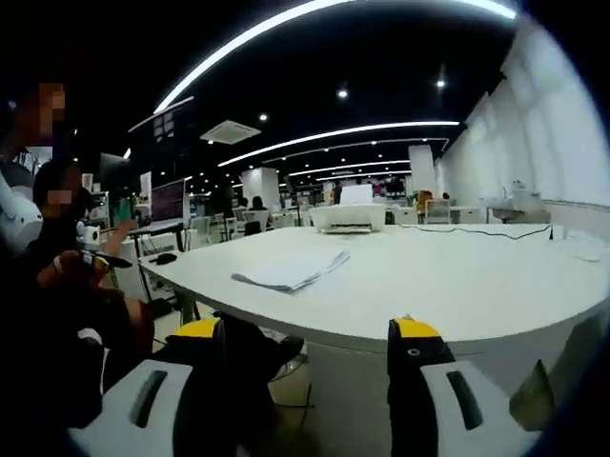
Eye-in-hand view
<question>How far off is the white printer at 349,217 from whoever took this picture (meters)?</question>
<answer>About 1.098 m</answer>
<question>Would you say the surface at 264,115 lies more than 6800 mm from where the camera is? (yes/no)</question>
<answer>No</answer>
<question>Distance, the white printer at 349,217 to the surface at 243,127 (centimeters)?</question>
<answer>About 310.3 cm</answer>
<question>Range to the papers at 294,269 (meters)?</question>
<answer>About 0.513 m</answer>
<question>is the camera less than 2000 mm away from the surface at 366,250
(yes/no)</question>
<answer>Yes</answer>
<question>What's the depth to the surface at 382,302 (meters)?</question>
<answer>About 0.295 m</answer>
